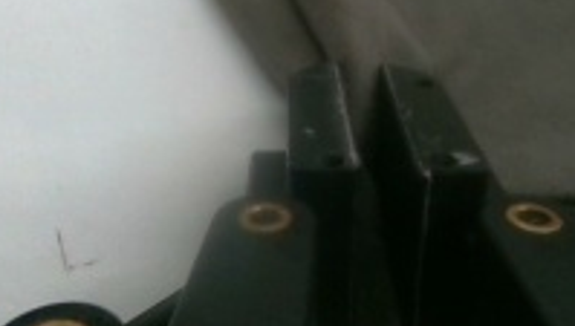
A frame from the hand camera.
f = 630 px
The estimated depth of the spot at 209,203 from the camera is 104 mm.
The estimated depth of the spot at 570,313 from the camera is 59 mm.
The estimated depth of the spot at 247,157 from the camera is 107 mm.
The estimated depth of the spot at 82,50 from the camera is 113 mm.
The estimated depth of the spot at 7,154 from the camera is 100 mm.
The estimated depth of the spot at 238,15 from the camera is 110 mm.
